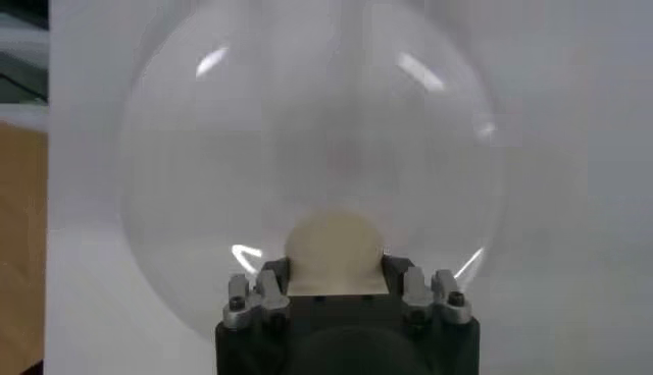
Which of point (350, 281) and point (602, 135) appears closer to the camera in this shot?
point (350, 281)

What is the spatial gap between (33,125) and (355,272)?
988 mm

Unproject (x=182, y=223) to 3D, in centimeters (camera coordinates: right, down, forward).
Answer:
(-12.4, 2.5, 28.3)

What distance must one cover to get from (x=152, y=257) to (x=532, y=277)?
337 mm

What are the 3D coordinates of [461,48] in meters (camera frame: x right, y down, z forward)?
(0.120, -0.132, 0.303)

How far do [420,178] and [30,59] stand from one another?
999 mm

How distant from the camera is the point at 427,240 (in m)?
0.300

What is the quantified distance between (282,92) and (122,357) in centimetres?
26.4

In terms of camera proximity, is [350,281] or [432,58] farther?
[432,58]

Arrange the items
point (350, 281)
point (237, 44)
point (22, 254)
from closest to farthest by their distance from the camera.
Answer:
point (350, 281) < point (237, 44) < point (22, 254)

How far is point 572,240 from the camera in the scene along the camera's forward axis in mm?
310

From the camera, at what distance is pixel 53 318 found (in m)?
0.281

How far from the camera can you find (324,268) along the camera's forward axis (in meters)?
0.228

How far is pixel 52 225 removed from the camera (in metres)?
0.282

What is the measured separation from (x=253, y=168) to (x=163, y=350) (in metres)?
0.174

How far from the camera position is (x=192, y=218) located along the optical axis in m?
0.284

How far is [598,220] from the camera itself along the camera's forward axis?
1.023 ft

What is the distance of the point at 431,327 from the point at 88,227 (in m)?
0.287

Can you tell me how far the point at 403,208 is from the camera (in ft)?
0.980

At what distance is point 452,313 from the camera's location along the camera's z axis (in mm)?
151

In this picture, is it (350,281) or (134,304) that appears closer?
(350,281)

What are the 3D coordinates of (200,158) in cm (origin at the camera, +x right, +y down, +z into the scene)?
(-10.9, -3.0, 28.3)

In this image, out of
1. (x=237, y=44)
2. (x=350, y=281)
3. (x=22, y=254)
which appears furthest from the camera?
(x=22, y=254)
